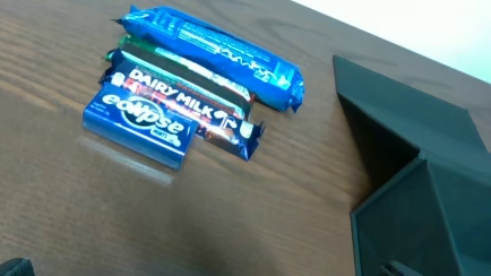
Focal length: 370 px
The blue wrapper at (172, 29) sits 32.5 centimetres from the camera.
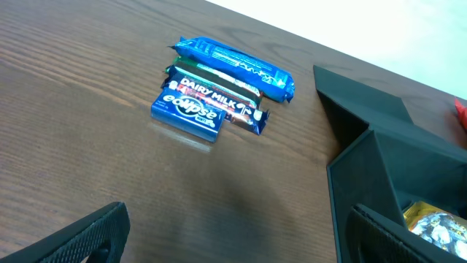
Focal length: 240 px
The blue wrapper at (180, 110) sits 26.2 centimetres from the camera.
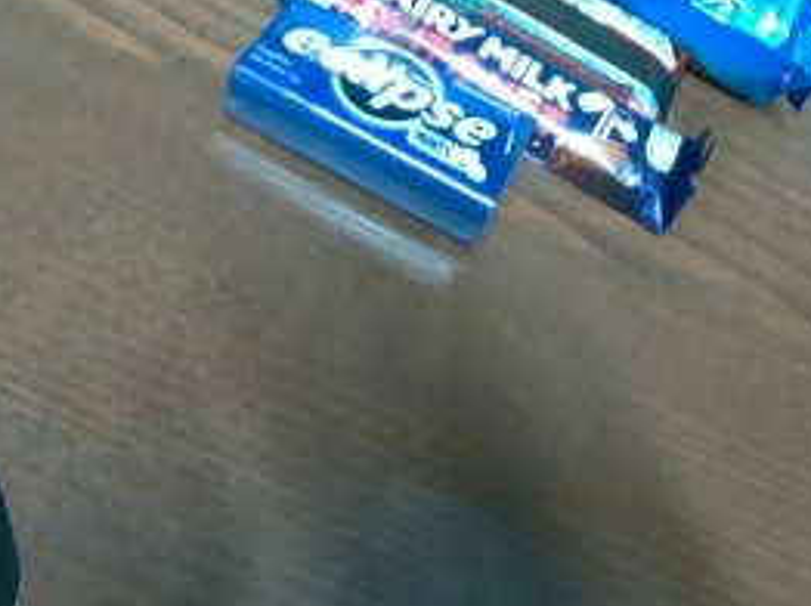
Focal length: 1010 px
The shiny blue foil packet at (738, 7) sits 32.6 centimetres from the camera.
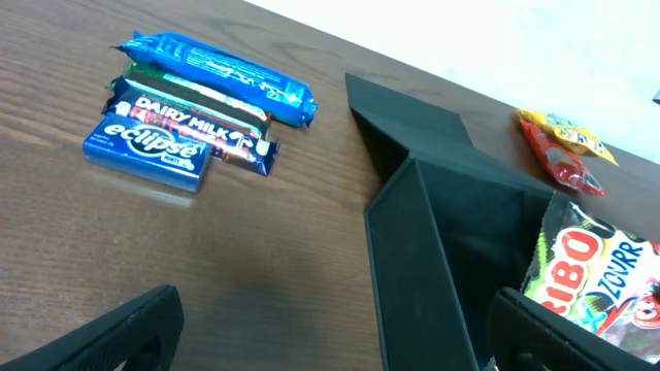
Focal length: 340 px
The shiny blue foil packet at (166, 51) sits 29.4 centimetres from the camera.
